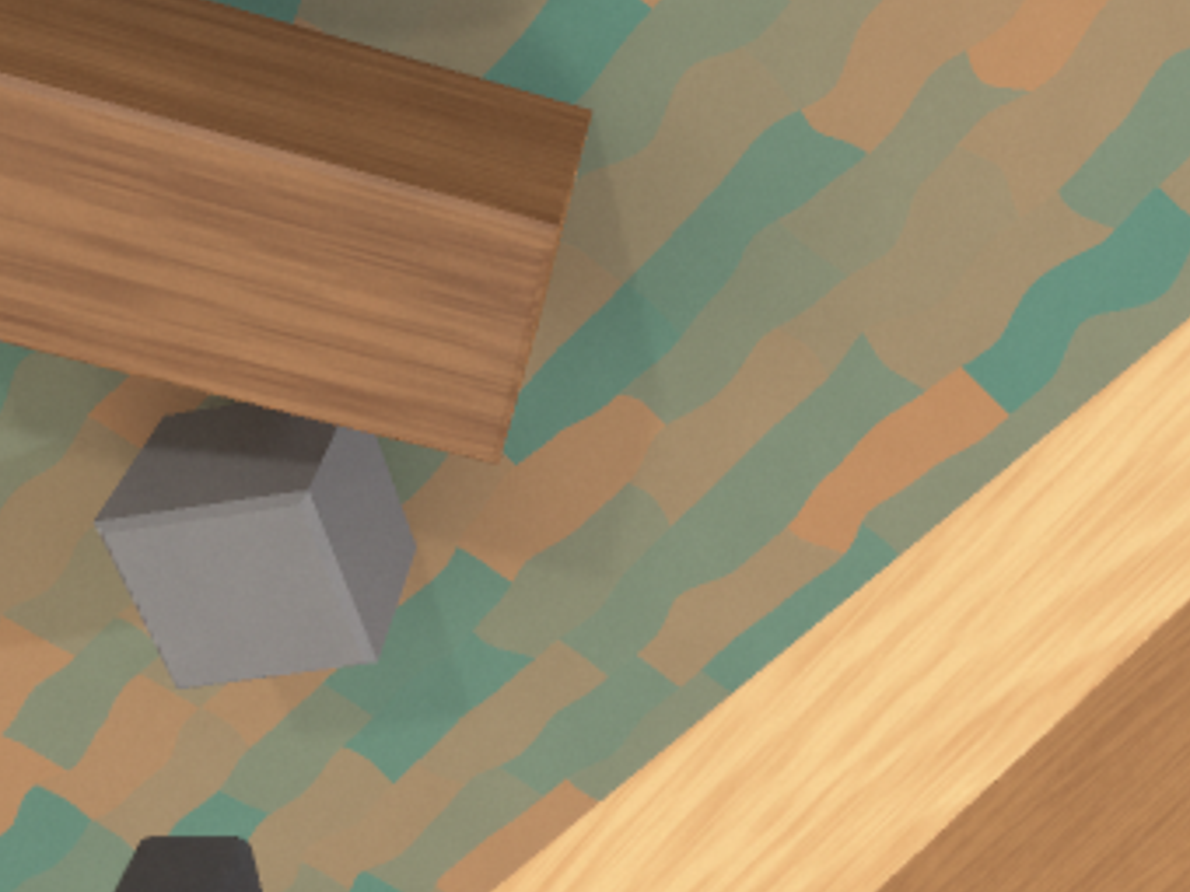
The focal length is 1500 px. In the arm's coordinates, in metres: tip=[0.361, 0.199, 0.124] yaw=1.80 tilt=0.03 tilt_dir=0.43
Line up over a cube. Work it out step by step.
Cube: pixel (257, 543)
Going straight down, the gripper lands at: (778, 198)
Gap right in the image ≈ -0.072 m
Gap up in the image ≈ -0.038 m
Image right, in the arm's axes = (cos(yaw), sin(yaw)) = (cos(1.80), sin(1.80)) = (-0.227, 0.974)
Image up, in the arm's axes = (-sin(yaw), cos(yaw)) = (-0.974, -0.227)
Move = gap right × image right + gap up × image up = -0.072 × (-0.227, 0.974) + (-0.038) × (-0.974, -0.227) = (0.053, -0.062) m
New position = tip + move = (0.361, 0.199) + (0.053, -0.062) = (0.414, 0.137) m
Length of the move = √(0.053² + (-0.062)²) = 0.082 m
Lined up before moving (within 0.02 m)? 0.082 ≥ 0.02, so no
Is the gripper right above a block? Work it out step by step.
Block: pixel (173, 187)
Going straight down, the gripper lands at: (778, 198)
Gap right in the image ≈ -0.068 m
Gap up in the image ≈ 0.020 m
Image right, in the arm's axes = (cos(yaw), sin(yaw)) = (cos(1.80), sin(1.80)) = (-0.227, 0.974)
Image up, in the arm's axes = (-sin(yaw), cos(yaw)) = (-0.974, -0.227)
Move = gap right × image right + gap up × image up = -0.068 × (-0.227, 0.974) + 0.020 × (-0.974, -0.227) = (-0.004, -0.071) m
New position = tip + move = (0.361, 0.199) + (-0.004, -0.071) = (0.357, 0.128) m
Length of the move = √((-0.004)² + (-0.071)²) = 0.071 m
Lined up (within 0.02 m)? 0.071 ≥ 0.02, so no
